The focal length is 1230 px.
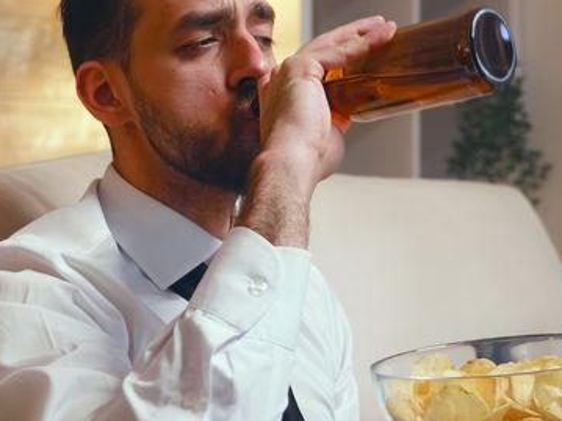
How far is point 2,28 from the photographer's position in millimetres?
2371

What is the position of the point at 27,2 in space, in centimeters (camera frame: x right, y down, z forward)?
(-50, -41, 241)

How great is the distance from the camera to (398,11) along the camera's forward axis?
2.67 m

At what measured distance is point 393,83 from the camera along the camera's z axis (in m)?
1.18

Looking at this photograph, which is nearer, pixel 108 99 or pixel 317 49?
pixel 317 49

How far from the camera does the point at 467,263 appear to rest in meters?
1.98

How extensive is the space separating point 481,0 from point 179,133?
1.76m

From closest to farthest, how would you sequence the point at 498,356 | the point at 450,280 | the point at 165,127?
the point at 498,356
the point at 165,127
the point at 450,280

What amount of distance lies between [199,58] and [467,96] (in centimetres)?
33

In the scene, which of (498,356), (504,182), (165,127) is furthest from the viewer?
(504,182)

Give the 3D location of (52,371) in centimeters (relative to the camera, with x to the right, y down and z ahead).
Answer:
(-20, 14, 105)

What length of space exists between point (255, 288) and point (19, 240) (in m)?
0.29

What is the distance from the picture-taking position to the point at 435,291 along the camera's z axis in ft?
6.23

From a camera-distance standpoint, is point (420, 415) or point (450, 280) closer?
point (420, 415)

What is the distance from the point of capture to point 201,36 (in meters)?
1.35

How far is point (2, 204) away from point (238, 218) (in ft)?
1.27

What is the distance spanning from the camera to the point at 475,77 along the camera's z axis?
43.9 inches

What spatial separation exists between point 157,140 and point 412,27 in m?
0.34

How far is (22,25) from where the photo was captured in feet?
7.89

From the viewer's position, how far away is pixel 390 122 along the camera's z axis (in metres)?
2.73

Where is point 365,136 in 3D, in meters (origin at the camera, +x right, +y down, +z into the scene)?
(0.19, -0.17, 2.83)

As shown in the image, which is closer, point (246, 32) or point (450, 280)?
point (246, 32)

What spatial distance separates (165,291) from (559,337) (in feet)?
1.34
